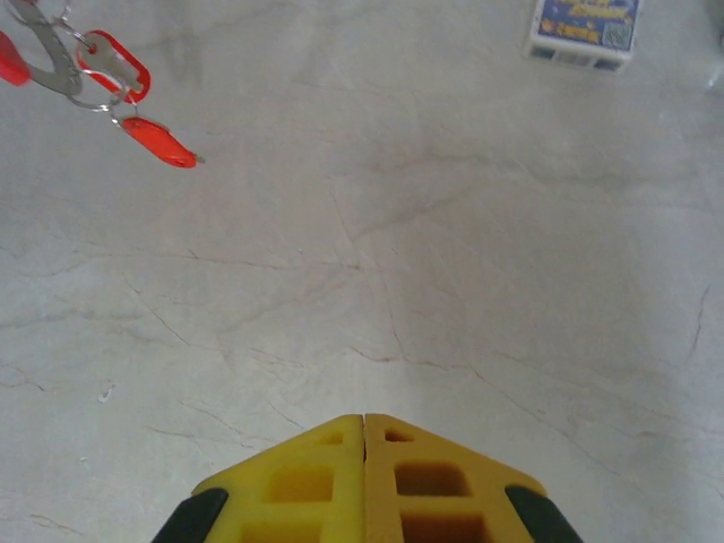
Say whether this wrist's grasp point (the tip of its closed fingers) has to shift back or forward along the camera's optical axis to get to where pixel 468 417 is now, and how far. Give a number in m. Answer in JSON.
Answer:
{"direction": "forward", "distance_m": 0.142}

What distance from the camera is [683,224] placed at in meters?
0.248

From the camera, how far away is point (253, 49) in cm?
29.0

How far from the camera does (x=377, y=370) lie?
24.3 cm

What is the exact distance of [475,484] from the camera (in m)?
0.064

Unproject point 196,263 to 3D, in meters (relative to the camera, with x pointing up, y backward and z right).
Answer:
(0.006, -0.263, -0.095)

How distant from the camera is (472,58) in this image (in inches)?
10.93

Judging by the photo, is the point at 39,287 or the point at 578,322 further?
the point at 39,287

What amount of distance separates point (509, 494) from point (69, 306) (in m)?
0.278

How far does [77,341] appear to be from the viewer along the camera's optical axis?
25.8 centimetres

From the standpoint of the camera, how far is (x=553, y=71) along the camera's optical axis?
10.71 inches

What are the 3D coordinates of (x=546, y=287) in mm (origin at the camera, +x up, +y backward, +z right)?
(-8, -246, 105)

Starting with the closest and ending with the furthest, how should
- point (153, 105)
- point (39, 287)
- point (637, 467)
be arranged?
1. point (637, 467)
2. point (39, 287)
3. point (153, 105)

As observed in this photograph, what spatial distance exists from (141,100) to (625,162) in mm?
301

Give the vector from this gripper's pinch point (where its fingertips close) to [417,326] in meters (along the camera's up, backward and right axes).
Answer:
(0.006, -0.154, 0.032)

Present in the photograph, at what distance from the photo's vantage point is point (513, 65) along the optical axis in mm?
275

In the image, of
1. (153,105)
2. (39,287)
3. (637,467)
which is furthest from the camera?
(153,105)

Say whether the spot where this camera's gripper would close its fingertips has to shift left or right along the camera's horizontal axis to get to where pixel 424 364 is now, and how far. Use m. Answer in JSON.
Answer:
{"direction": "right", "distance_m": 0.036}

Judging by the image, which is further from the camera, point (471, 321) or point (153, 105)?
point (153, 105)

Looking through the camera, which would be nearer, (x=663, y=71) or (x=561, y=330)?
(x=561, y=330)

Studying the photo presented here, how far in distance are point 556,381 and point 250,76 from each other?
0.259 meters

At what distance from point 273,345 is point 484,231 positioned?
13.7 centimetres

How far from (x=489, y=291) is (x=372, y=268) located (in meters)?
0.066

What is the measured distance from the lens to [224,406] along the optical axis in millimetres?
244

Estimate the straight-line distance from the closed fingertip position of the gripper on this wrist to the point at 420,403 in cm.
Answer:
15.3

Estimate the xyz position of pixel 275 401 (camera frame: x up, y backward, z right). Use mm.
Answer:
(-70, -243, -45)

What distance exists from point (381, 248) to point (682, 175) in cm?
17.8
